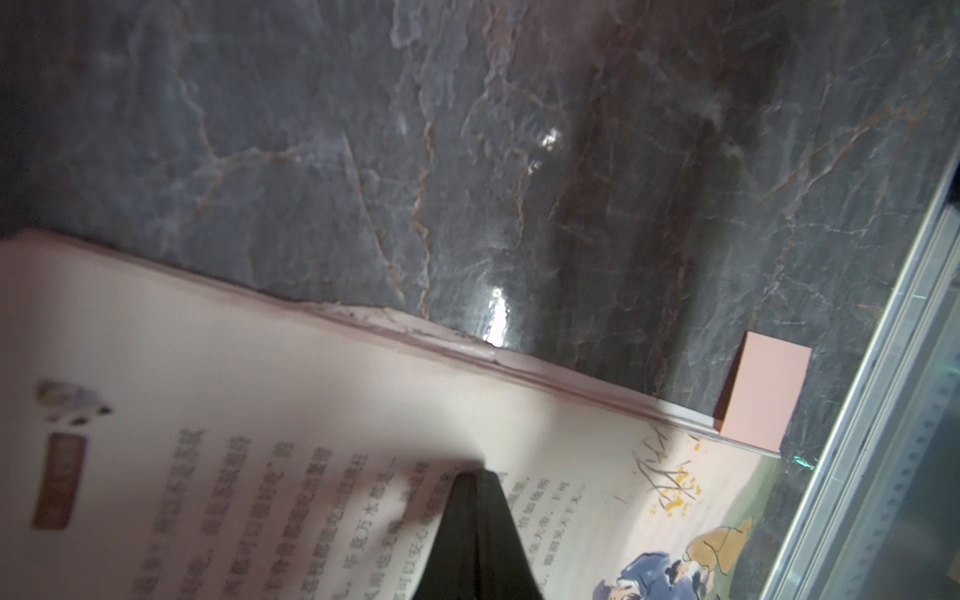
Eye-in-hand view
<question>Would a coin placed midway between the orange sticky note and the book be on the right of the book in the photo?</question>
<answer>Yes.</answer>
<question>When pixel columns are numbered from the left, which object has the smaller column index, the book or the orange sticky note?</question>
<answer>The book.</answer>
